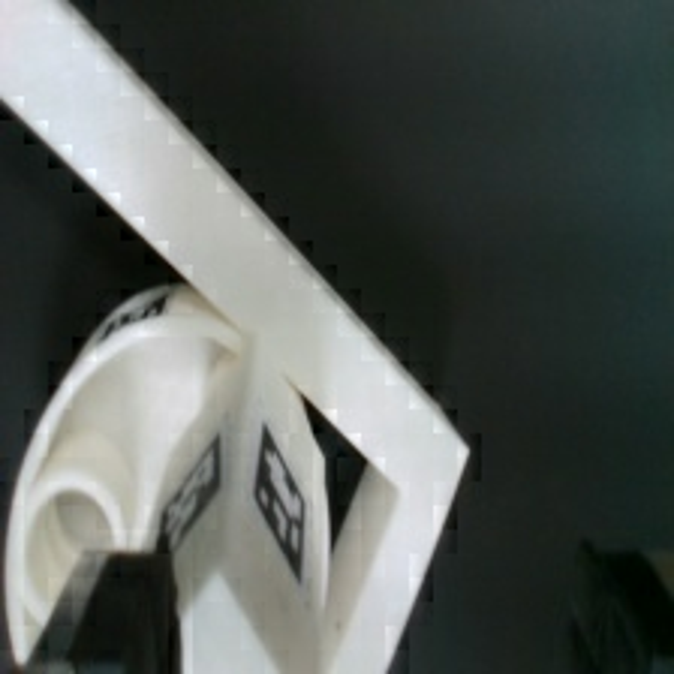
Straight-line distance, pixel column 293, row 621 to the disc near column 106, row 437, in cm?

9.0 centimeters or so.

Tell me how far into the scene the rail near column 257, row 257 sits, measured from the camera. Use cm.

Roughly 14.6 centimeters from the viewpoint.

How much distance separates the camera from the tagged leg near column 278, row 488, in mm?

It's roughly 122 millimeters from the lens.

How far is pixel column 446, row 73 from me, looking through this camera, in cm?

Approximately 18.4 centimeters.

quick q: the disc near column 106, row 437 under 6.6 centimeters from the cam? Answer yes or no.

No

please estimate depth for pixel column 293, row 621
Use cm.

Estimated at 10.8 centimeters.

